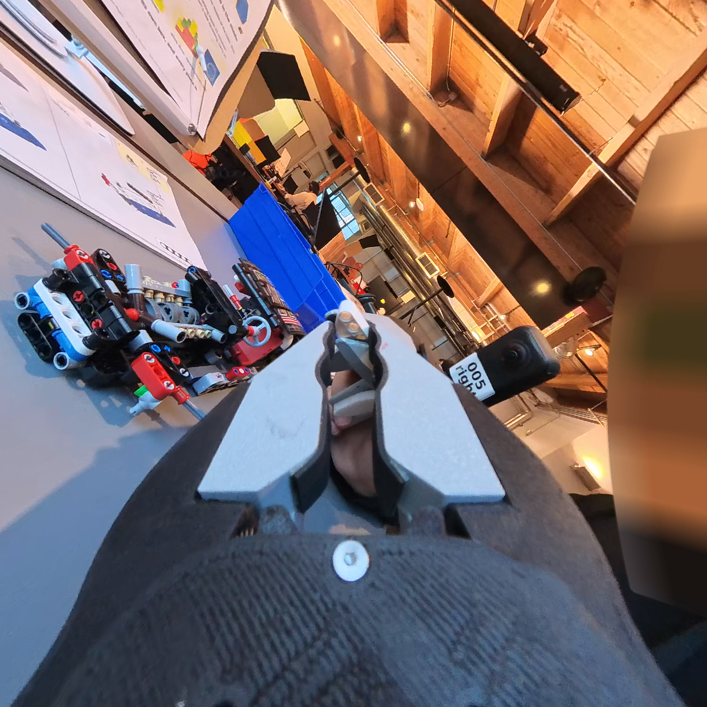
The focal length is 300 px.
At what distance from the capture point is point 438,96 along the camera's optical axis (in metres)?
4.08

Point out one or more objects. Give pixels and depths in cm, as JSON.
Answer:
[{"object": "blue bin", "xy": [279, 248], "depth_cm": 51.6}, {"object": "small white lego beam", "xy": [349, 323], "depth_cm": 14.4}, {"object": "grey table", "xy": [57, 440], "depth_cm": 11.6}]

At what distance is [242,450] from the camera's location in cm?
7.3

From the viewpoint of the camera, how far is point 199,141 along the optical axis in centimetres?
43.9

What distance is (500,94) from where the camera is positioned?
3.01 meters

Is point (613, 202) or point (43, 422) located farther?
point (613, 202)

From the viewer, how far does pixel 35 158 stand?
0.648ft

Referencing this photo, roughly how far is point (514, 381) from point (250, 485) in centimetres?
21.7

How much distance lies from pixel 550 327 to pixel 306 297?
179.54 inches

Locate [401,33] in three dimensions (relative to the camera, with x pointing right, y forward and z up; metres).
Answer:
(0.670, 4.167, 4.498)

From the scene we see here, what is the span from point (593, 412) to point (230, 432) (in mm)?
5865

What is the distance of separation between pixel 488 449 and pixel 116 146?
0.47 metres

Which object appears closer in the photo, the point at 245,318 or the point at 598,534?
the point at 245,318

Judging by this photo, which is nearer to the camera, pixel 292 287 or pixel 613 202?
pixel 292 287

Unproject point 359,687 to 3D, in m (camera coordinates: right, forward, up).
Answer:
(0.001, 0.038, -0.043)

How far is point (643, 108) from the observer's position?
83.23 inches

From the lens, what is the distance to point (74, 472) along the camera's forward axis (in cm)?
11.5

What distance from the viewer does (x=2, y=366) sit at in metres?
0.12
